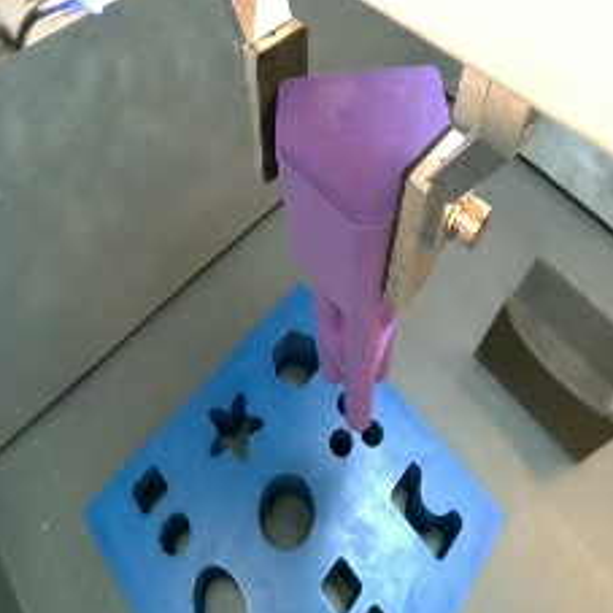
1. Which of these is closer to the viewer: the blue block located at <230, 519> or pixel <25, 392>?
The blue block located at <230, 519>
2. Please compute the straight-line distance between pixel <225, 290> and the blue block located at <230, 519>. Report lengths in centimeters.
19.5 cm
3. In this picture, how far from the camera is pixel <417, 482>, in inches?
13.5 in
